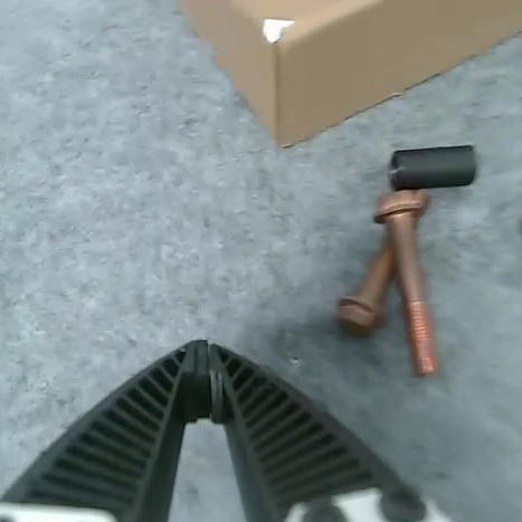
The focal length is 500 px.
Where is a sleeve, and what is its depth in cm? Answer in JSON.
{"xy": [432, 167], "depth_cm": 22.2}
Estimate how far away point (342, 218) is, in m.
0.233
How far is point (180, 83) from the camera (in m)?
0.273
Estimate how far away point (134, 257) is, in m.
0.234
